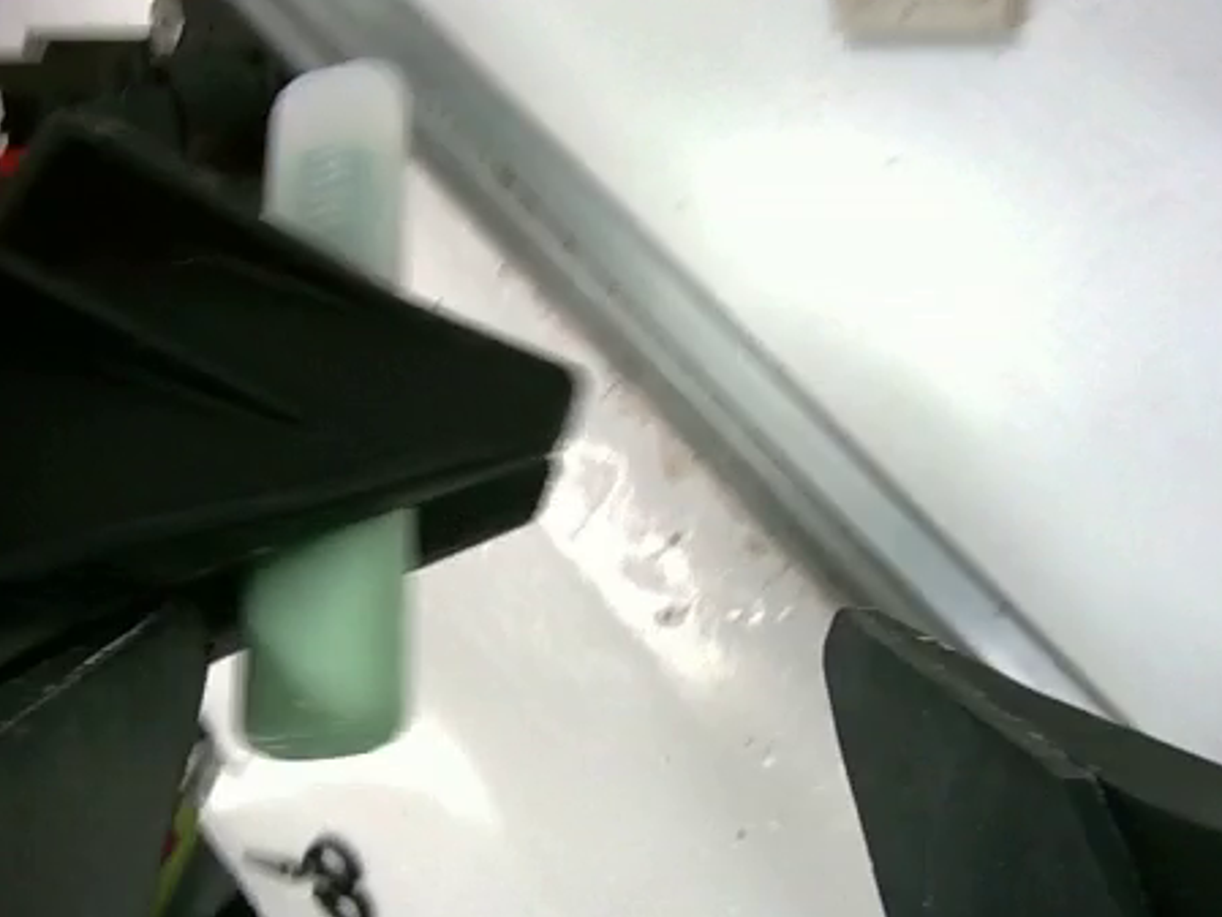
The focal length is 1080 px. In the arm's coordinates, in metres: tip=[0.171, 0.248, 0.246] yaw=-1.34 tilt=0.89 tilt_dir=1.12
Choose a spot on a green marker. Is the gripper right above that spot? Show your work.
Green marker: pixel (325, 629)
Where the gripper would land: (1094, 340)
Error right in the picture ≈ -0.018 m
Error up in the picture ≈ 0.000 m
Picture right, in the arm's axes = (cos(yaw), sin(yaw)) = (cos(-1.34), sin(-1.34)) = (0.229, -0.973)
Picture up, in the arm's axes = (-sin(yaw), cos(yaw)) = (0.973, 0.229)
Move = error right × picture right + error up × picture up = -0.018 × (0.229, -0.973) + 0.000 × (0.973, 0.229) = (-0.004, 0.018) m
Goal = tip + move = (0.171, 0.248) + (-0.004, 0.018) = (0.167, 0.266) m
Distance to move = √((-0.004)² + 0.018²) = 0.018 m
Lined up (within 0.02 m)? 0.018 < 0.02, so yes
